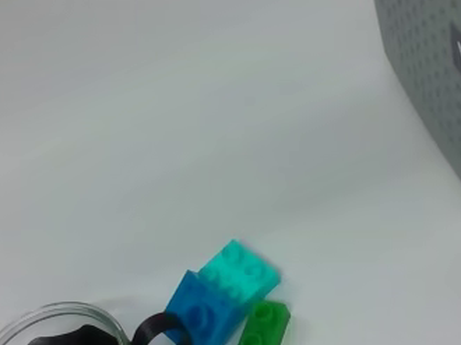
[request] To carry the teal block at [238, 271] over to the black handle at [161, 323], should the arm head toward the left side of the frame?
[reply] yes
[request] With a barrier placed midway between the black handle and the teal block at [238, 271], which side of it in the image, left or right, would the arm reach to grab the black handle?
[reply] left
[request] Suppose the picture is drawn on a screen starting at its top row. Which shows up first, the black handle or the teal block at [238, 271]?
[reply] the teal block
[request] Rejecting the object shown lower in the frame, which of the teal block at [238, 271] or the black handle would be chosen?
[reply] the teal block
